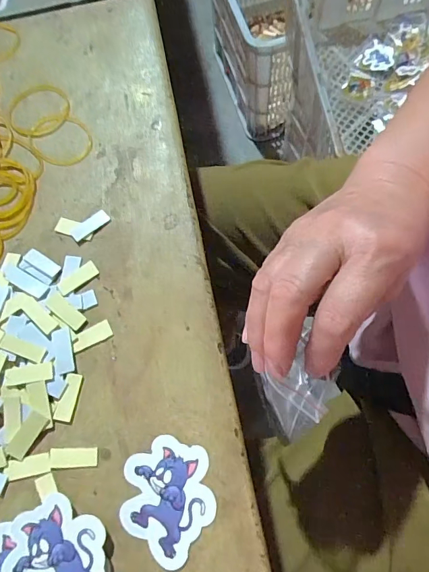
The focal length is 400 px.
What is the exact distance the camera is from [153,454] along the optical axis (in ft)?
0.775

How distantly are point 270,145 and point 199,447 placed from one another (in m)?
1.064

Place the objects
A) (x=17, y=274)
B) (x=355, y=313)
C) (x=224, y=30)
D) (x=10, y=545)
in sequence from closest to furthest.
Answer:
(x=355, y=313) → (x=10, y=545) → (x=17, y=274) → (x=224, y=30)

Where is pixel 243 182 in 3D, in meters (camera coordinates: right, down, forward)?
(0.030, -0.107, 0.418)

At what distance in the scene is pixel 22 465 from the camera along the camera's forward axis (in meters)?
0.238

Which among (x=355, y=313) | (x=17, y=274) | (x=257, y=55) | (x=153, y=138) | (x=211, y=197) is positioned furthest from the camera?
(x=257, y=55)

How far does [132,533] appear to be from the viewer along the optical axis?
0.736 ft

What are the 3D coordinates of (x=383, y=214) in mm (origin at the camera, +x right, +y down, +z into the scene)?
(91, -38, 216)

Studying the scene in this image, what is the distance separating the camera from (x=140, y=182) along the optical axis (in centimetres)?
29.6

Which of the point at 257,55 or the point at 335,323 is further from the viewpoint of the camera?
the point at 257,55

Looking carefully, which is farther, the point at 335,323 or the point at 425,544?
the point at 425,544

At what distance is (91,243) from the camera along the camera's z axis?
11.12 inches

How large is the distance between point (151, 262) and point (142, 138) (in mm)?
102

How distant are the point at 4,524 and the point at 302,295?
0.676 feet

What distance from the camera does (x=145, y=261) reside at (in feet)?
0.906

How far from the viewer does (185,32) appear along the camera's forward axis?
1168 millimetres

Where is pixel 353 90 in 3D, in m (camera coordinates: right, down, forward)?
(0.269, -0.377, 0.778)

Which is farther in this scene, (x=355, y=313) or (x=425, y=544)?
(x=425, y=544)

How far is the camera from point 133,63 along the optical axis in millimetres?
324

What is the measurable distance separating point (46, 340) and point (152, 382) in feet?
0.238

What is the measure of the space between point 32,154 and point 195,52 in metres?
1.056

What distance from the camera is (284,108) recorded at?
1.059 metres

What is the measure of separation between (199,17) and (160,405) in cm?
123.2
